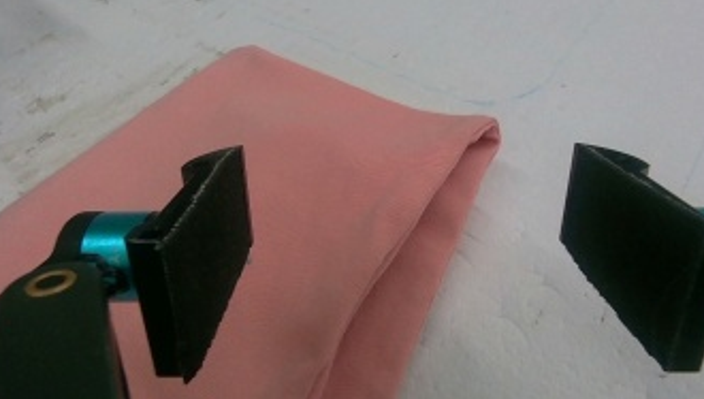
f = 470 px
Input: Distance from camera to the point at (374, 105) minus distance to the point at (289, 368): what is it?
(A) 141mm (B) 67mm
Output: B
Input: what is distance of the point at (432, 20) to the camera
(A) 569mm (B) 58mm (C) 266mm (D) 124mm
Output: C
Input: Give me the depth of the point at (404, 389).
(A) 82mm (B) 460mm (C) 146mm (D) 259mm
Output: C
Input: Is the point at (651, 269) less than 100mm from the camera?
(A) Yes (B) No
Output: A
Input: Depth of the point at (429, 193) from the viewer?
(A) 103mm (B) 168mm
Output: B
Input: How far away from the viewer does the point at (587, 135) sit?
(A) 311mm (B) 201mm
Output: B
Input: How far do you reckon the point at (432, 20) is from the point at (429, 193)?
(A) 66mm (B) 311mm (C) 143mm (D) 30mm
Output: C
